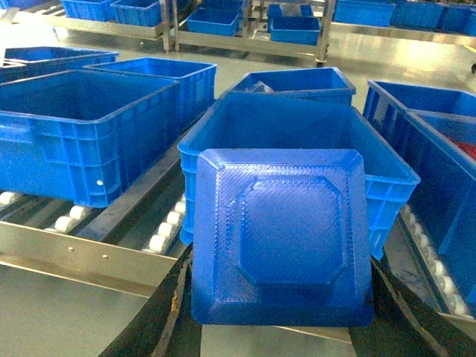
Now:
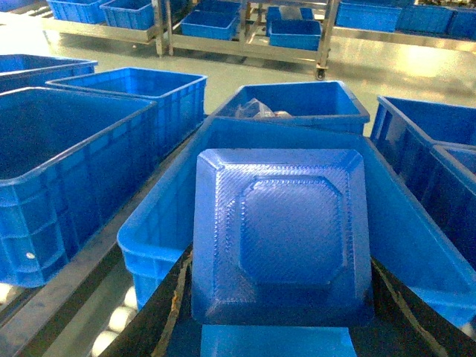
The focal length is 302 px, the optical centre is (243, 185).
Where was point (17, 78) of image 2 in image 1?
[55, 64]
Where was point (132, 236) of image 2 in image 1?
[187, 148]
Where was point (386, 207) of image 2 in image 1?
[365, 151]
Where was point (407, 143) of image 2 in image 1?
[390, 115]
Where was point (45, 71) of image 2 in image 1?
[76, 59]
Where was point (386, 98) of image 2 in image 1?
[375, 82]
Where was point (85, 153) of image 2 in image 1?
[134, 111]
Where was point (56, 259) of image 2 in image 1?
[115, 189]
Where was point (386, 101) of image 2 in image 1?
[375, 84]
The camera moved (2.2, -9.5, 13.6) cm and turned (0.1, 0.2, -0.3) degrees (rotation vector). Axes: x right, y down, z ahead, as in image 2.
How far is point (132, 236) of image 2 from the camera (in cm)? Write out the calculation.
In image 1: (187, 148)
Lens distortion: small
With the camera's turn undone = (187, 148) rotated by (-0.1, -0.2, 0.3) degrees = (186, 148)
Parallax in y = 148 - 236 = -88 px
Pixels from centre = 148 - 185 = -37 px
Depth = (focal length × move down - pixels from centre × move ahead) / parallax = (302 × (-9.5) - (-37) × 13.6) / (-88) = (-2869 - (-503.2)) / (-88) = -2365.8 / (-88) = 26.9 cm
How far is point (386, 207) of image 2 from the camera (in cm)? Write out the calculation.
In image 1: (365, 151)
Lens distortion: small
With the camera's turn undone = (365, 151) rotated by (-0.1, -0.2, 0.3) degrees = (364, 152)
Parallax in y = 152 - 207 = -55 px
Pixels from centre = 152 - 185 = -33 px
Depth = (focal length × move down - pixels from centre × move ahead) / parallax = (302 × (-9.5) - (-33) × 13.6) / (-55) = (-2869 - (-448.8)) / (-55) = -2420.2 / (-55) = 44.0 cm
